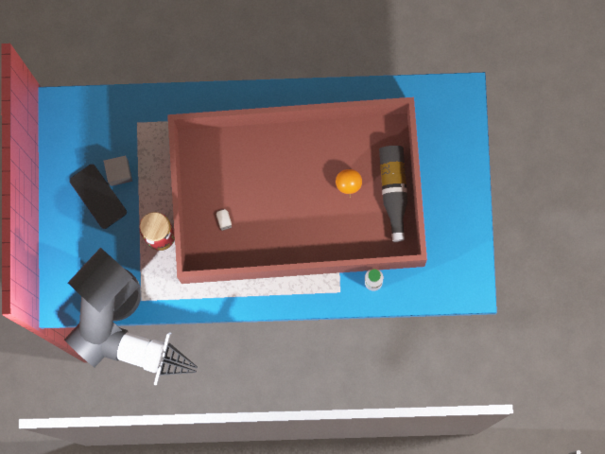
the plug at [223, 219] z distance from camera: 4.3 metres
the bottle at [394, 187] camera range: 4.3 metres
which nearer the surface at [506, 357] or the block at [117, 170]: The block at [117, 170]
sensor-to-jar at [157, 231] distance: 4.2 metres
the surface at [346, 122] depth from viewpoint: 4.3 metres
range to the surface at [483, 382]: 5.1 metres
